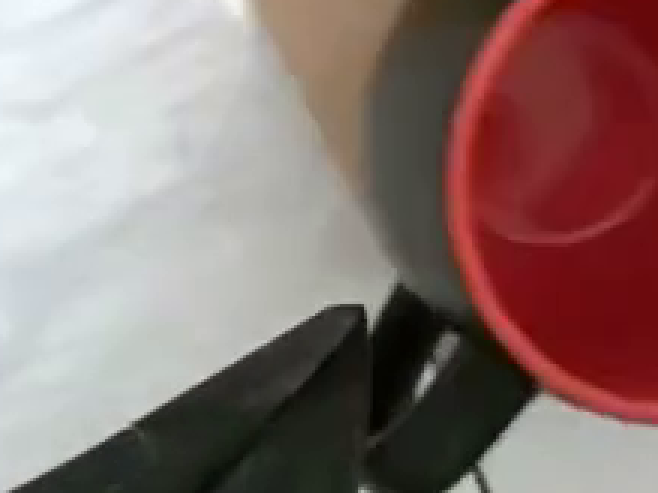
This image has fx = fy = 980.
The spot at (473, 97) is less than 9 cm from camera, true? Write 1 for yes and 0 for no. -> 0
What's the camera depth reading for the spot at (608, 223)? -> 25.2 cm or so.
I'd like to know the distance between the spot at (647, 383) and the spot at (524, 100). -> I'd say 9.8 cm.
